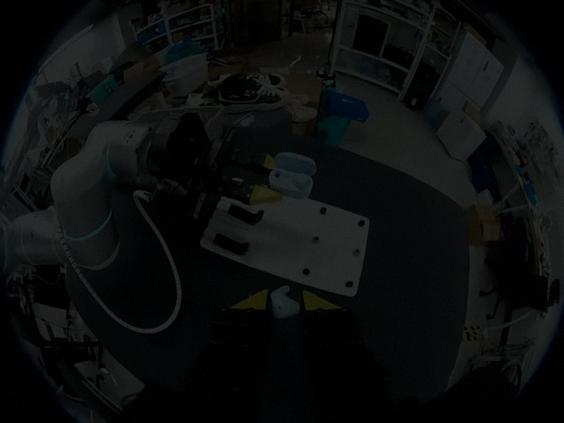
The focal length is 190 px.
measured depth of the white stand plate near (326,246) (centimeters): 33
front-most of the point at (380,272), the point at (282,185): point at (282,185)
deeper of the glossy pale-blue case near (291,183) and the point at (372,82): point at (372,82)
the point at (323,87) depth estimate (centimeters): 121
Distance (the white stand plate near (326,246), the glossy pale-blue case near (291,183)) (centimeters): 17
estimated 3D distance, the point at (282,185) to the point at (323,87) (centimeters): 149
